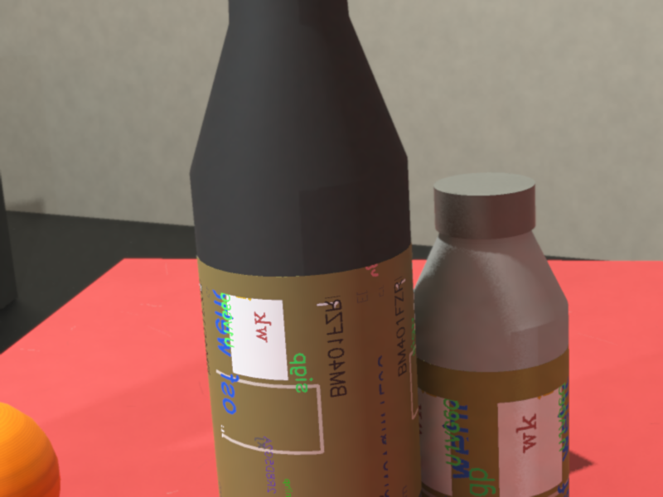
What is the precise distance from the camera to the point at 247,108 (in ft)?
0.971

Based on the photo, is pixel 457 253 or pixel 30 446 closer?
pixel 457 253

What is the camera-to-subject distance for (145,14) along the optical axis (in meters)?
4.090

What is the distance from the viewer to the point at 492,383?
0.338 meters

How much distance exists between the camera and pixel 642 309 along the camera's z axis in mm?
597

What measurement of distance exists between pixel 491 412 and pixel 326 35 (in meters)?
0.121

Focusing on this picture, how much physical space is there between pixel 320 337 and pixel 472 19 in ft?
10.962

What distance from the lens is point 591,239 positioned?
3.552 m

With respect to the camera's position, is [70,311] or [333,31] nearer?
[333,31]

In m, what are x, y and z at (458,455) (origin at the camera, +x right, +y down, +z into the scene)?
(0.038, 0.062, 0.348)

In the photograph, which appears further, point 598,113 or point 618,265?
point 598,113

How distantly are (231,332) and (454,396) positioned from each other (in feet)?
0.242

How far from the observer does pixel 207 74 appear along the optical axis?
403.8 cm

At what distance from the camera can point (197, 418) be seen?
498 millimetres

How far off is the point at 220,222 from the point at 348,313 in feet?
0.133

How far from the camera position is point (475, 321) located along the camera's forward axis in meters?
0.335

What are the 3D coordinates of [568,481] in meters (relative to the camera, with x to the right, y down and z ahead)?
(0.074, 0.073, 0.364)

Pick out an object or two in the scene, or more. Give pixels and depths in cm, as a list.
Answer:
- bottle (491, 347): 33.5 cm
